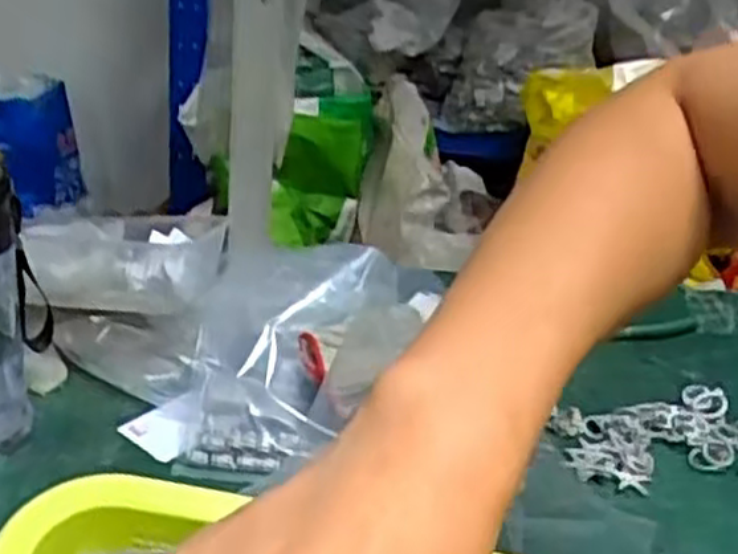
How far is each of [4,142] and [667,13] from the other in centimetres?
134.4

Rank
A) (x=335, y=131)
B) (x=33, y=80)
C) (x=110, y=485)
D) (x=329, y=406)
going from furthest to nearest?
(x=33, y=80) → (x=335, y=131) → (x=329, y=406) → (x=110, y=485)

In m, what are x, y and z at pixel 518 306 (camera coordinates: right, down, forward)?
(0.047, 0.009, 0.306)

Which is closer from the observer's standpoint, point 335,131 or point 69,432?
point 69,432

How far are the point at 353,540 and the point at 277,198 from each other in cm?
144.0

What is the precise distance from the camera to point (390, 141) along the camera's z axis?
5.716ft

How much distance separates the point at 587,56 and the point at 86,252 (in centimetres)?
142.0

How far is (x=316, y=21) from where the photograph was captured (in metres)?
1.906

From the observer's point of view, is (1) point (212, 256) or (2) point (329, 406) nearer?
(2) point (329, 406)

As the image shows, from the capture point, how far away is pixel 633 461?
0.641 m

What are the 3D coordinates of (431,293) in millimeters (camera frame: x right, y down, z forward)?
(55, 15, 853)

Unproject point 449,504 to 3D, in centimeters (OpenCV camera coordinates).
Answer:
(2.1, 6.0, 25.4)

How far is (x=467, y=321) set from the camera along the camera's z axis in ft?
0.959

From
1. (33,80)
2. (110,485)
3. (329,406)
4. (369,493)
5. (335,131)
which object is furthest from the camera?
(33,80)

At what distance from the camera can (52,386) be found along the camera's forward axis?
2.184 feet

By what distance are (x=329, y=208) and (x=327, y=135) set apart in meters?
0.131

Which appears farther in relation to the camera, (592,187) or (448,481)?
(592,187)

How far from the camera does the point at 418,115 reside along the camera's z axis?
5.832 ft

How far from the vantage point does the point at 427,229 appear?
169.8 centimetres

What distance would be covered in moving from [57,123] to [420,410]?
1.991m

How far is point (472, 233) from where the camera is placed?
6.364 ft

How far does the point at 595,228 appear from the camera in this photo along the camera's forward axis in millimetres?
332

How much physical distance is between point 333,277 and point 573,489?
0.222 m
